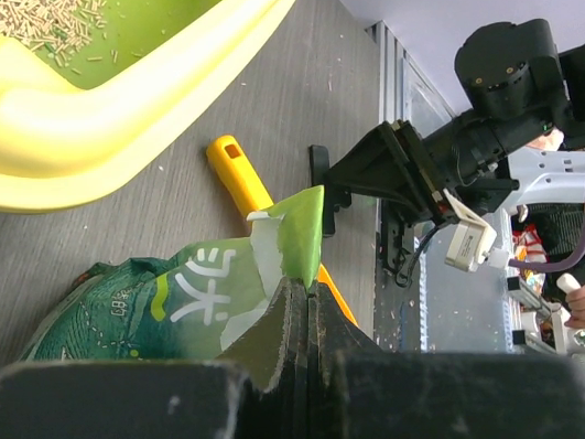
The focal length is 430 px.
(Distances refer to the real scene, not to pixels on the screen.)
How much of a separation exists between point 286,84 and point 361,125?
0.144 meters

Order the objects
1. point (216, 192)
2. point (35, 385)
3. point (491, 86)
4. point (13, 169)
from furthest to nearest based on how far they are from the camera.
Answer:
point (216, 192)
point (491, 86)
point (13, 169)
point (35, 385)

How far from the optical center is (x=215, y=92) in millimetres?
262

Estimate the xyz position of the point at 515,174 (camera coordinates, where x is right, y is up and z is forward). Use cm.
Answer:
(24.8, 5.0, 46.9)

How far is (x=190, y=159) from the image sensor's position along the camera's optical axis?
0.347 meters

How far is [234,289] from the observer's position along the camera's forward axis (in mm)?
173

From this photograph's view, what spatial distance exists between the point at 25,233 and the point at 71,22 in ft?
0.473

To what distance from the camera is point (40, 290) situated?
247 millimetres

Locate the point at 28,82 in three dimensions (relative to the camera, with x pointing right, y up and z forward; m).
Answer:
(-0.101, 0.053, 0.172)

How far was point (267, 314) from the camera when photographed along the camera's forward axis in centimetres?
10.6

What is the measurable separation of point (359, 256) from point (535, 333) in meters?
0.735

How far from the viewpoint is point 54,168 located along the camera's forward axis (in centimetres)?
17.5

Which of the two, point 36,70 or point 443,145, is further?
point 443,145

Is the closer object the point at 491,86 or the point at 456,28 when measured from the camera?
the point at 491,86

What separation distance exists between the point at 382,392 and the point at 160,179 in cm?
31.1

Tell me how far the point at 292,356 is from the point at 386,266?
0.465 m

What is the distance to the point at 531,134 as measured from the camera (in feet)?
1.203

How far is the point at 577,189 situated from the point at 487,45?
0.232 meters

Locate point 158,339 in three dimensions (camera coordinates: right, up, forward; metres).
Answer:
(-0.054, -0.048, 0.175)

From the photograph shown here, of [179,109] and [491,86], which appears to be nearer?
[179,109]

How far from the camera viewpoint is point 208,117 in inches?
14.62

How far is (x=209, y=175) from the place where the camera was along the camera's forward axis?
0.358m

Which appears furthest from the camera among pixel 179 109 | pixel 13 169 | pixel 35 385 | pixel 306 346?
pixel 179 109
